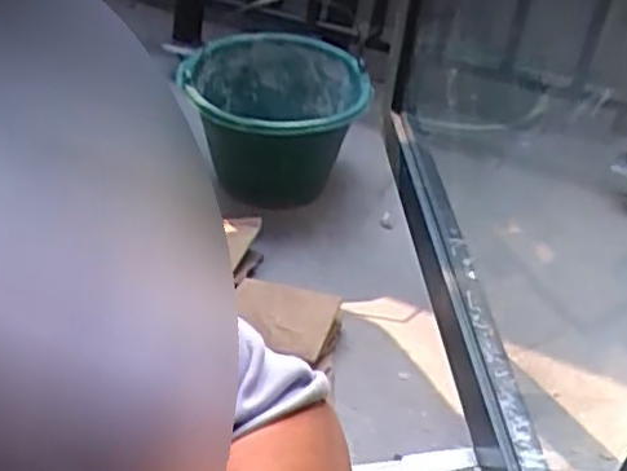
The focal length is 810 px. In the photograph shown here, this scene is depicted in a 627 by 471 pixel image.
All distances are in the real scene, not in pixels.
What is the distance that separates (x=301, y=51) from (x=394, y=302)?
0.366 metres

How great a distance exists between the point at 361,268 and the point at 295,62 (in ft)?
0.998

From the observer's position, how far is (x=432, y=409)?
0.917 metres

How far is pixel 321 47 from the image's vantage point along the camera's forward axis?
111.5 centimetres

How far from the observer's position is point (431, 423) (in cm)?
90.9

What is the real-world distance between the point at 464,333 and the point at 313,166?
39.8cm

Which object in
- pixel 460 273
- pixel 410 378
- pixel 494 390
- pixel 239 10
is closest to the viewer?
pixel 494 390

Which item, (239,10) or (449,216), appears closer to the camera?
(449,216)

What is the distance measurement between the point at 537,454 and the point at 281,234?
22.71 inches

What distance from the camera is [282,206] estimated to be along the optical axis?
1.109 m

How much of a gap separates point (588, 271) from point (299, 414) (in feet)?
3.113

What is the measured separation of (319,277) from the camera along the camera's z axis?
3.637 feet

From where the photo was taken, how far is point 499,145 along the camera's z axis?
1168 millimetres

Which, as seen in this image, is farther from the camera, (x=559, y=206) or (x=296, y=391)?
(x=559, y=206)

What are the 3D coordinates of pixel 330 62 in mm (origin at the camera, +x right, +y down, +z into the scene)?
(23, -237, 1118)

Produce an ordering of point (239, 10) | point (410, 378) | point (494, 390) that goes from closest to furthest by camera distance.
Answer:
point (494, 390) < point (410, 378) < point (239, 10)

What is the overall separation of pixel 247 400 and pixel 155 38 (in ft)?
3.579

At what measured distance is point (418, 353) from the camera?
0.988 meters

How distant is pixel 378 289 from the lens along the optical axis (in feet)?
3.542

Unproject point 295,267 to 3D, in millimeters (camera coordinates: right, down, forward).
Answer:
(-25, 44, 1121)

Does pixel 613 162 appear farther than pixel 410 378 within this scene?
Yes

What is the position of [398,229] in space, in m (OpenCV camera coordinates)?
(0.121, -0.008, 1.159)

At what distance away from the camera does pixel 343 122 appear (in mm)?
1040
